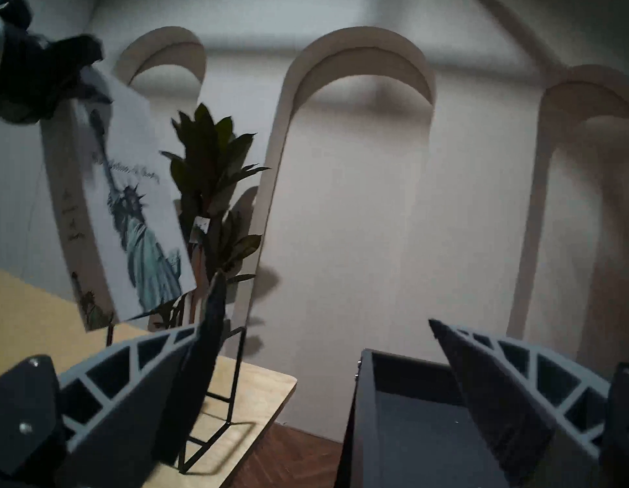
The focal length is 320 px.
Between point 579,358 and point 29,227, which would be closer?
point 579,358

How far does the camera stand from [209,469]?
329 millimetres

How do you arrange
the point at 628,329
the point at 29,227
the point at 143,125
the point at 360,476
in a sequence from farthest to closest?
the point at 29,227, the point at 628,329, the point at 143,125, the point at 360,476

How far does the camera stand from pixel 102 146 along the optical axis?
0.307 metres

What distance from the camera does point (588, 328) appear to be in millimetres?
1380

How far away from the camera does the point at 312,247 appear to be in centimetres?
174.1

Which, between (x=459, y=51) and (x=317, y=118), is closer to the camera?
(x=459, y=51)

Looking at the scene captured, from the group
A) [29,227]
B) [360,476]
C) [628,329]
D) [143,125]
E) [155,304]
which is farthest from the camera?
[29,227]

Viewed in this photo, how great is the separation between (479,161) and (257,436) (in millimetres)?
1438

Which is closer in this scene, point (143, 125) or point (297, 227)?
point (143, 125)

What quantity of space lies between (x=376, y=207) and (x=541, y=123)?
1.005 metres

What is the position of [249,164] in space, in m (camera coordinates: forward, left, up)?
(1.645, 0.342, 0.413)

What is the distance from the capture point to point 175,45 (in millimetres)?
2057

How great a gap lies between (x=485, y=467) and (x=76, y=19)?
316.0cm

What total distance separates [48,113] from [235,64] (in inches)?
67.76

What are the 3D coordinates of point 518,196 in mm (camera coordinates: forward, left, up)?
(1336, -926, 215)

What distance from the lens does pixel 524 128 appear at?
1343 mm

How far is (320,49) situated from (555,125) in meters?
1.357

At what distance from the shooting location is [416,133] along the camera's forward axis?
1.642m

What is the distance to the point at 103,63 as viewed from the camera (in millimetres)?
1966

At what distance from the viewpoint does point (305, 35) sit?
64.11 inches

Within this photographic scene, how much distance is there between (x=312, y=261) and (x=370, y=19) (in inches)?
53.18

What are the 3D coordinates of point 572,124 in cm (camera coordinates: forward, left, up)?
(145.2, -138.9, 64.3)
